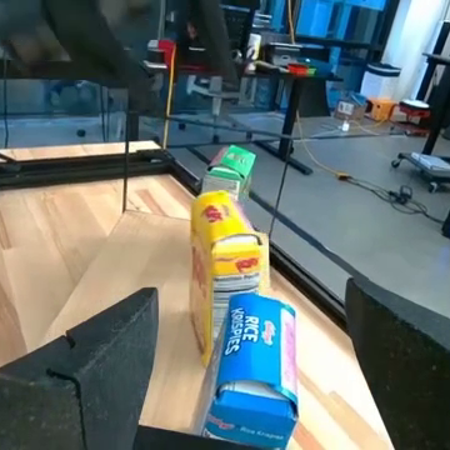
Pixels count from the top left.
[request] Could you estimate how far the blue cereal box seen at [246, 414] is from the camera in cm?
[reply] about 16.7 cm
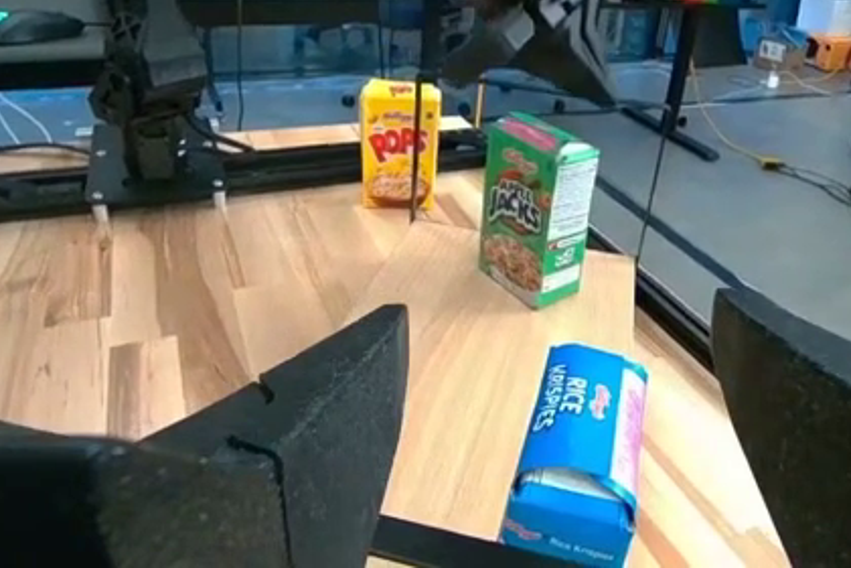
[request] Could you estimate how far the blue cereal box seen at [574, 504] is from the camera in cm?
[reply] about 18.4 cm
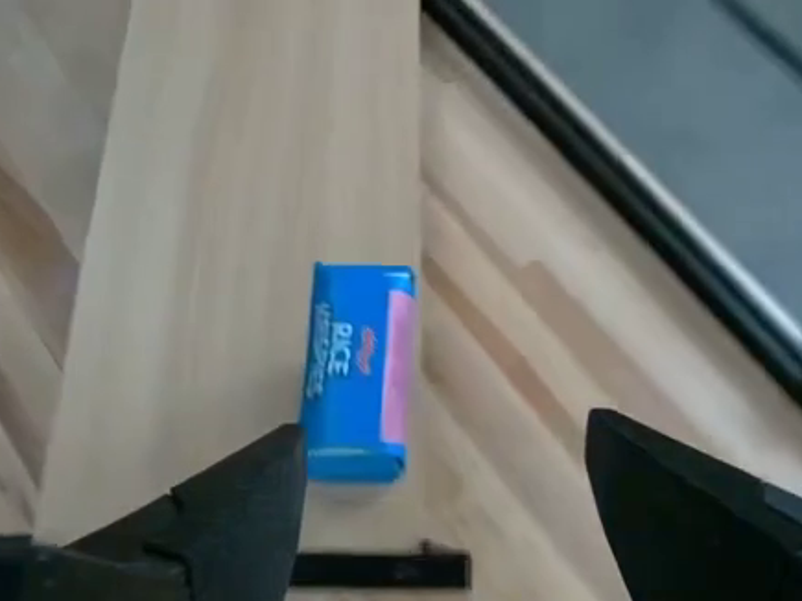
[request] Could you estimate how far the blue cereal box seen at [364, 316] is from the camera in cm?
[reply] about 20.3 cm
